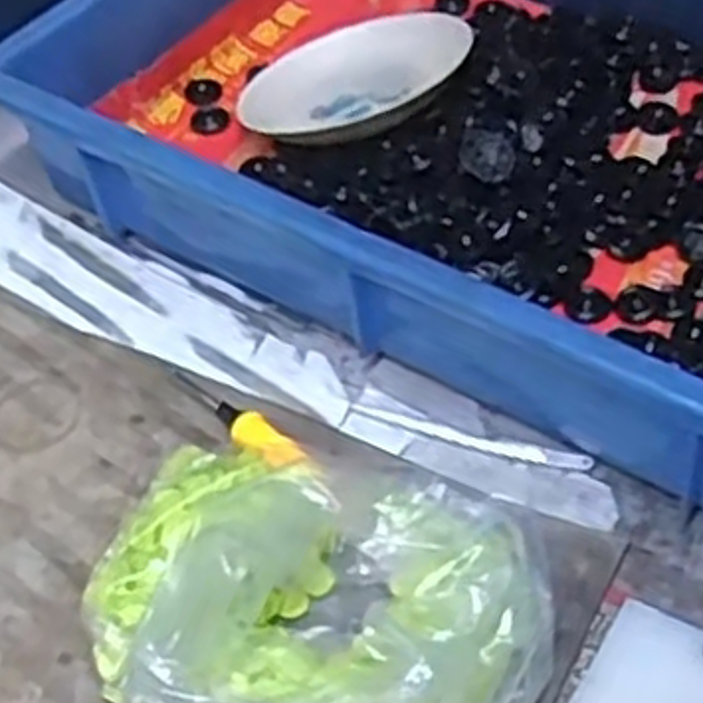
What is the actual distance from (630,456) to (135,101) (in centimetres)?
31.9

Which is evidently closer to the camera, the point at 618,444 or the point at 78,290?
the point at 618,444

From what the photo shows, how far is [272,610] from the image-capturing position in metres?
0.438

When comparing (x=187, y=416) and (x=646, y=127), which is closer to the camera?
(x=187, y=416)

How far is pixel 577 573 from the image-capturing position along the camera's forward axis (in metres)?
0.440

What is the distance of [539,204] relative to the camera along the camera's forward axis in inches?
21.37

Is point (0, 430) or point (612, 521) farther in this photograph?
point (0, 430)

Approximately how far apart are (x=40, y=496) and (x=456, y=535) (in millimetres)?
169

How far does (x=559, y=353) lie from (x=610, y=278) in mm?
122

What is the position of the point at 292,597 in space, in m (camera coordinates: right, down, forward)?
(-0.021, 0.089, 0.442)

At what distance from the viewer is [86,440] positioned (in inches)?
19.93

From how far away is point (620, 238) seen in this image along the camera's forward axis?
54.2 cm

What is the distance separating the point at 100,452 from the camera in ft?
1.644

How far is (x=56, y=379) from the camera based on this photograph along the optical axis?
20.84 inches

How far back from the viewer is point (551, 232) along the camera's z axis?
0.537 meters

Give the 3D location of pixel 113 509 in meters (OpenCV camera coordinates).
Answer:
(-0.093, 0.063, 0.482)

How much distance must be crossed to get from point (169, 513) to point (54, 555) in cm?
5.4

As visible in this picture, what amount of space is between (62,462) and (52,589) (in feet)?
0.192

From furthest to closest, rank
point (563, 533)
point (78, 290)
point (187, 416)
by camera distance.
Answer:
1. point (78, 290)
2. point (187, 416)
3. point (563, 533)

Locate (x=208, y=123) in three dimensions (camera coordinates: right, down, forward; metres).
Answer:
(-0.072, -0.115, 0.627)

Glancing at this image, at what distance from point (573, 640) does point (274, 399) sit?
161 mm

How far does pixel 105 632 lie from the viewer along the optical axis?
42.1 cm

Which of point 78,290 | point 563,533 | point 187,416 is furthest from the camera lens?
point 78,290
